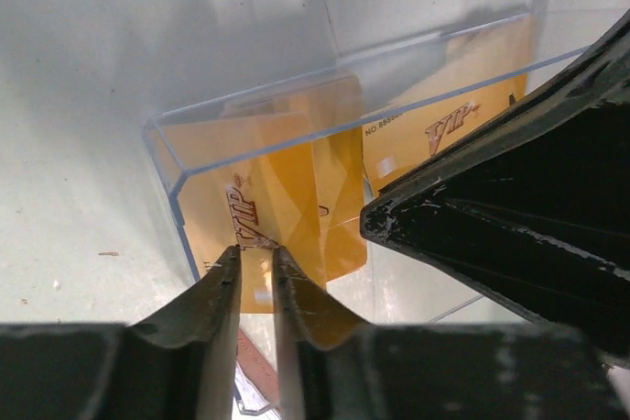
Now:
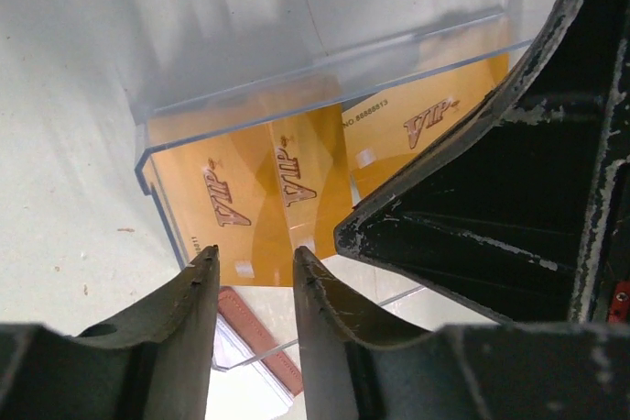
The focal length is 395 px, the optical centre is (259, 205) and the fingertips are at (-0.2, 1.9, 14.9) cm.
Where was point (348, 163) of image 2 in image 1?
[366, 174]
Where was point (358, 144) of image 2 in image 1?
[379, 153]
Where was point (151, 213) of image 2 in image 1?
[140, 234]
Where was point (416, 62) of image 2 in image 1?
[442, 63]
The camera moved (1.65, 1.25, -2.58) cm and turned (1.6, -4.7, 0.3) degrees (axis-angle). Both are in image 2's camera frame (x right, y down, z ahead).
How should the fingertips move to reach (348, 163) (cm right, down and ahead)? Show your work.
Same point in image 1: (366, 174)
Lens distortion: small
Corrected for the turn = (366, 174) rotated by (-1.6, 4.7, -0.3) degrees = (401, 184)
Parallax in x = 401 - 348 = 53 px
Pixels from centre = 401 - 259 = 142 px
Depth = (focal length · move right - pixels from centre · move ahead) / parallax = (395 · 1.65 - 142 · (-2.58)) / 53 = (651.75 - (-366.36)) / 53 = 1018.11 / 53 = 19.2 cm
Right of the camera = (x - centre x) · depth / focal length = (348 - 259) · 19.2 / 395 = 4.3 cm
Down from the camera = (y - centre y) · depth / focal length = (163 - 205) · 19.2 / 395 = -2.0 cm
From the fingertips = (right, down, depth) - fingertips = (4.3, -2.0, 19.2) - (-0.2, 1.9, 14.9) = (4.5, -3.9, 4.3) cm
Between the fingers? no
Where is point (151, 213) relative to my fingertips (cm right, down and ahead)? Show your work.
Same point in image 1: (140, 234)
Lens distortion: small
Corrected for the turn = (140, 234) rotated by (-1.6, 4.7, -0.3) degrees = (175, 245)
Parallax in y = 245 - 213 = 32 px
Pixels from centre = 245 - 205 = 40 px
Depth = (focal length · move down - pixels from centre · move ahead) / parallax = (395 · 1.25 - 40 · (-2.58)) / 32 = (493.75 - (-103.2)) / 32 = 596.95 / 32 = 18.7 cm
Right of the camera = (x - centre x) · depth / focal length = (151 - 259) · 18.7 / 395 = -5.1 cm
Down from the camera = (y - centre y) · depth / focal length = (213 - 205) · 18.7 / 395 = 0.4 cm
From the fingertips = (right, down, depth) - fingertips = (-5.1, 0.4, 18.7) - (-0.2, 1.9, 14.9) = (-4.9, -1.5, 3.8) cm
Between the fingers? no
